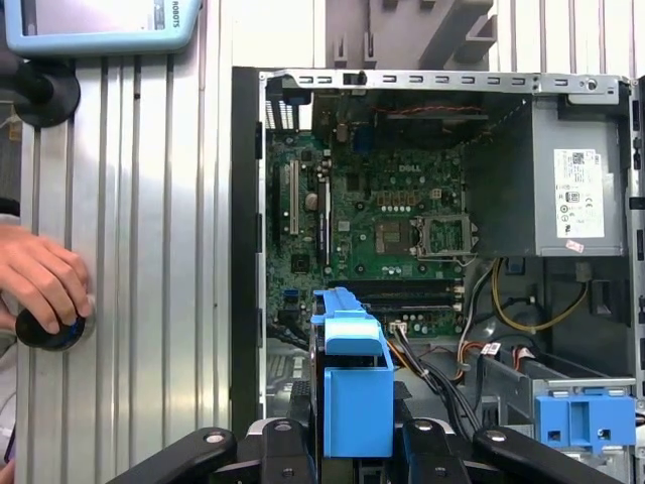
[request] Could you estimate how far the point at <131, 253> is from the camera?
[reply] 48.6 centimeters
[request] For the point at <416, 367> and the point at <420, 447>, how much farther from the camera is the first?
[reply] 31.6 centimeters
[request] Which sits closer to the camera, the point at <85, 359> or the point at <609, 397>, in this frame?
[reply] The point at <609, 397>
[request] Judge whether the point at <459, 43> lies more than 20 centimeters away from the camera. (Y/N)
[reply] Y
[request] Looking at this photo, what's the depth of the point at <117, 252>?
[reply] 48.5 centimeters
